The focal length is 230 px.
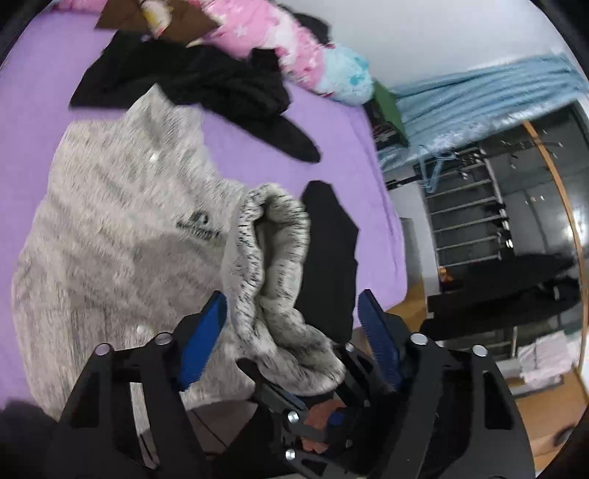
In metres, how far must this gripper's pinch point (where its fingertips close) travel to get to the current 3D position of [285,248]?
0.035

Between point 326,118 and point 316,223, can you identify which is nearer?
point 316,223

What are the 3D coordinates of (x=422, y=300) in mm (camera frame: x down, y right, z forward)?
(395, 869, 1310)

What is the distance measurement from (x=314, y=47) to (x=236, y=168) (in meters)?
0.774

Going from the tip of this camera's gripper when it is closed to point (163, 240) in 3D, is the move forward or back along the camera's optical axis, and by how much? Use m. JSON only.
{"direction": "forward", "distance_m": 0.229}

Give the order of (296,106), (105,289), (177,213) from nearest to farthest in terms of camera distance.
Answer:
(105,289) → (177,213) → (296,106)

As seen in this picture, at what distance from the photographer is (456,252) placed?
126.4cm

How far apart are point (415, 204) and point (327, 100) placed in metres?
0.897

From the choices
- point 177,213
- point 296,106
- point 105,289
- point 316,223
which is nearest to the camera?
point 105,289

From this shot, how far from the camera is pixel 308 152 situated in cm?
72.7

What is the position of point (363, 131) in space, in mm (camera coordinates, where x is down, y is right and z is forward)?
(-578, 378, 1071)

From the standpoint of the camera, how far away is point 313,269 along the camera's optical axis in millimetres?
563

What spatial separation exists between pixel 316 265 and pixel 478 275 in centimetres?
121.3

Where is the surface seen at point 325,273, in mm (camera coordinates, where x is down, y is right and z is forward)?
(83, 88, 586)

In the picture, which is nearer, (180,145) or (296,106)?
(180,145)

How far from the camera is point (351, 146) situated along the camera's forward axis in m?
0.962

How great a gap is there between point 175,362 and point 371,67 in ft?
5.448

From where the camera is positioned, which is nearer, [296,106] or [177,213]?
[177,213]

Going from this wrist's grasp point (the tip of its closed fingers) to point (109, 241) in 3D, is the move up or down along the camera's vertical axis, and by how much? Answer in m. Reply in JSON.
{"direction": "up", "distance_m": 0.034}

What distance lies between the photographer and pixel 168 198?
0.373 metres

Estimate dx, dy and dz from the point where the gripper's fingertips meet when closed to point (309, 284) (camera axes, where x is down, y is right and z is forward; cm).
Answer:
(6.9, 4.2, 41.1)

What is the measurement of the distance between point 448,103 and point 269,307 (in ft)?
5.469

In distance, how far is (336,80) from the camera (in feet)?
2.824

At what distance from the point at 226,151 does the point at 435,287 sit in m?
1.467

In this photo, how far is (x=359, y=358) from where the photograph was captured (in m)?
0.178

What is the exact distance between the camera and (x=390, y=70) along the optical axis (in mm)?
1105

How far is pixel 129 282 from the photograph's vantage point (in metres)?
0.301
